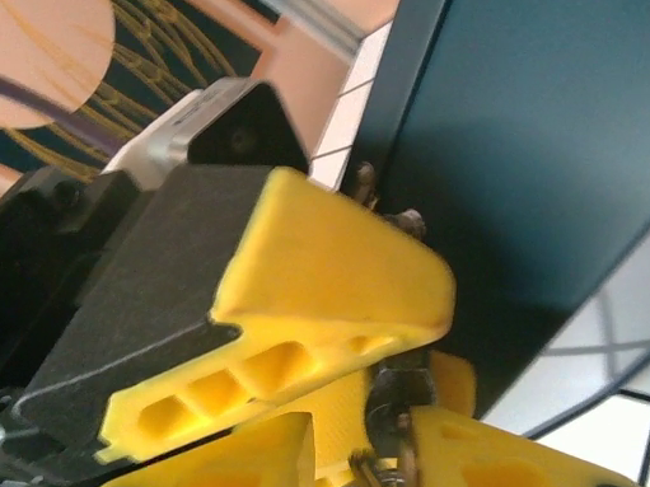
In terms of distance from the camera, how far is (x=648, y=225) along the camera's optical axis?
78 mm

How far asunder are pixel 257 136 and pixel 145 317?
0.10 meters

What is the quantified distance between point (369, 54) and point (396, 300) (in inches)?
25.94

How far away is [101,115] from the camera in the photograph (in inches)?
25.20

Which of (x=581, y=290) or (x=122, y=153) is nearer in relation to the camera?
(x=581, y=290)

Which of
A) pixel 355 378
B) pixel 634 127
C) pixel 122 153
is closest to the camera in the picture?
pixel 634 127

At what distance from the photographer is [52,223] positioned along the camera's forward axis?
114 millimetres

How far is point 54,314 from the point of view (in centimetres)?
10.3

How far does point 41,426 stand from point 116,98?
0.64 meters

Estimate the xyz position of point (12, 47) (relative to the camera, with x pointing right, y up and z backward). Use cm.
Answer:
(-36.3, 22.8, -59.8)

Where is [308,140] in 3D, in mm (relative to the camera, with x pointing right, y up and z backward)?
(-24, 151, -741)

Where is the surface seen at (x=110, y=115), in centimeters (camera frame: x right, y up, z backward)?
(-27.1, 16.2, -64.4)

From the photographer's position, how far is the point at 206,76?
2.297 feet

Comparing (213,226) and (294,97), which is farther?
(294,97)

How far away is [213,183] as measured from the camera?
0.326ft

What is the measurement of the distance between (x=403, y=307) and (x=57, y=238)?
7.9cm

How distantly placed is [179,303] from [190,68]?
67.9cm

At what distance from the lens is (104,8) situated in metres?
0.64

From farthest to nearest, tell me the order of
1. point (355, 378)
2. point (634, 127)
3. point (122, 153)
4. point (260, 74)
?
point (260, 74) > point (122, 153) > point (355, 378) > point (634, 127)

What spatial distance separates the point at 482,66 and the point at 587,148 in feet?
0.08

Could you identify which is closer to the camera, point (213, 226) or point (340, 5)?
point (213, 226)

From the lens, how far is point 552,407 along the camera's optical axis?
0.25 m

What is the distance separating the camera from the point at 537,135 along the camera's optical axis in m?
0.09
